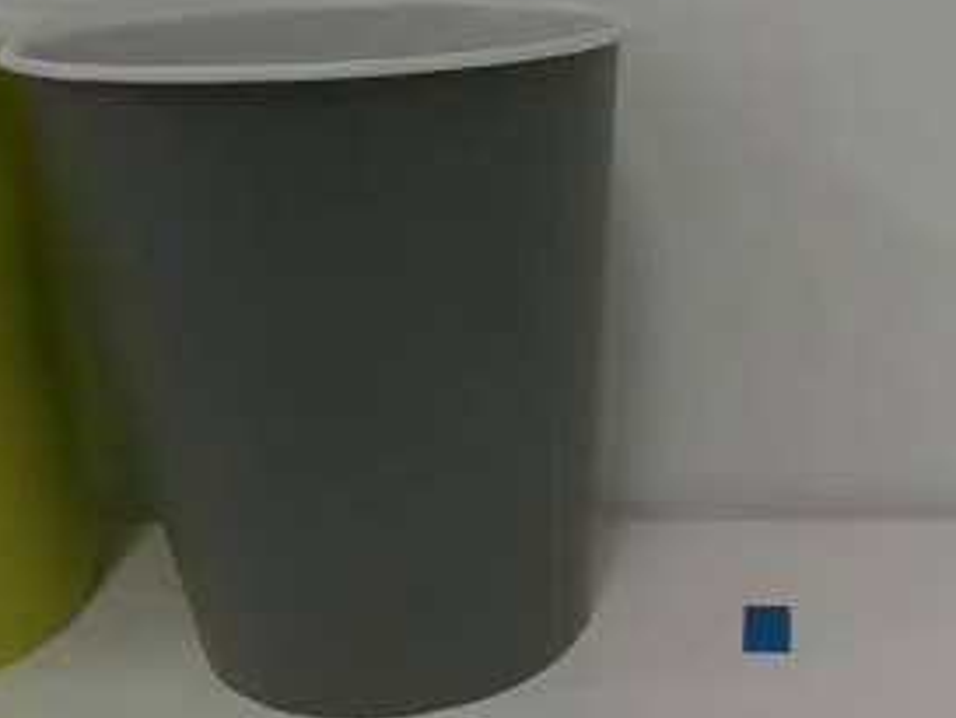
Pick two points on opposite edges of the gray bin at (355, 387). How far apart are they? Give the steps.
Real size ~ 28.9 cm
Edges: (309, 8), (309, 716)
Size in the image = 716 - 8 = 708 px
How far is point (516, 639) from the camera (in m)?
0.517
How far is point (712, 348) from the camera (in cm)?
61.8
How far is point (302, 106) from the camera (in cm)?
39.4
